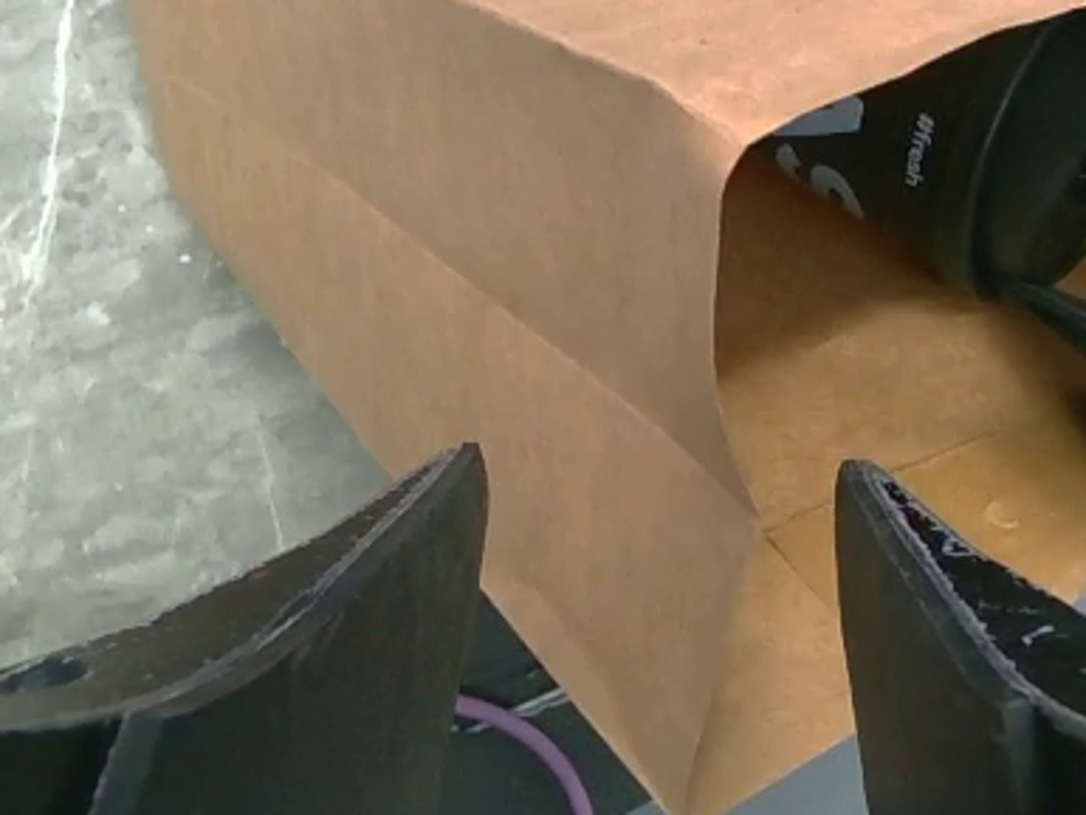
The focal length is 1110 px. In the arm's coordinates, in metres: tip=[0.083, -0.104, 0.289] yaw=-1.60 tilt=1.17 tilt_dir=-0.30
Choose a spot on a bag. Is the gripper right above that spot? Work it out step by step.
Bag: pixel (469, 66)
Going straight down, the gripper lands at: (657, 473)
Gap right in the picture ≈ -0.024 m
Gap up in the picture ≈ 0.060 m
Picture right, in the arm's axes = (cos(yaw), sin(yaw)) = (cos(-1.60), sin(-1.60)) = (-0.029, -1.000)
Picture up, in the arm's axes = (-sin(yaw), cos(yaw)) = (1.000, -0.029)
Move = gap right × picture right + gap up × picture up = -0.024 × (-0.029, -1.000) + 0.060 × (1.000, -0.029) = (0.061, 0.022) m
Goal = tip + move = (0.083, -0.104) + (0.061, 0.022) = (0.144, -0.082) m
Length of the move = √(0.061² + 0.022²) = 0.065 m
Lined up (within 0.02 m)? 0.065 ≥ 0.02, so no
